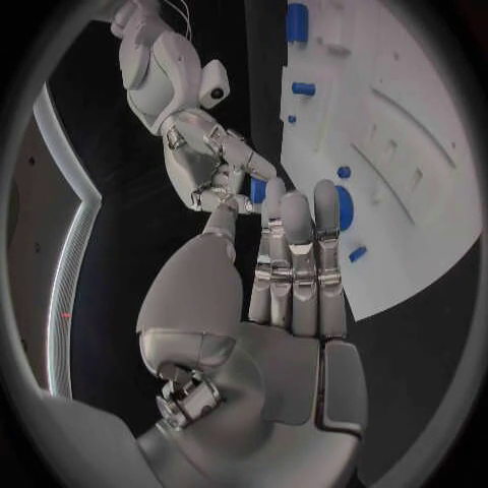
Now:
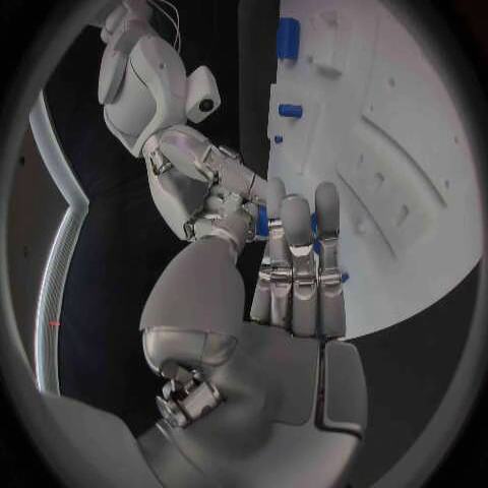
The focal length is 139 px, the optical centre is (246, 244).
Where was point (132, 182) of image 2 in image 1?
[143, 175]
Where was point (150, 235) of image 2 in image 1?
[163, 224]
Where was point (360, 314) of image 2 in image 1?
[377, 289]
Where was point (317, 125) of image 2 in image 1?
[330, 101]
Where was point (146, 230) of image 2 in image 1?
[159, 219]
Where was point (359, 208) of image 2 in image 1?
[374, 178]
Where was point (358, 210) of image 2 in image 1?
[373, 180]
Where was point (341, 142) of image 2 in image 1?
[353, 115]
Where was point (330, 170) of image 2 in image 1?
[345, 143]
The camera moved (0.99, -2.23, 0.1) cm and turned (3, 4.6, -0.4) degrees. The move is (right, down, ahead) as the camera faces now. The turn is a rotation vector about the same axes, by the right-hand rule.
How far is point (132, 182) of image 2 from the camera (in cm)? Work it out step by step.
In image 1: (143, 175)
Lens distortion: too large to triangulate
Estimated depth ≈ 111.0 cm
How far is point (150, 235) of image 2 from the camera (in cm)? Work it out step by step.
In image 1: (163, 224)
Lens distortion: too large to triangulate
Estimated depth ≈ 81.2 cm
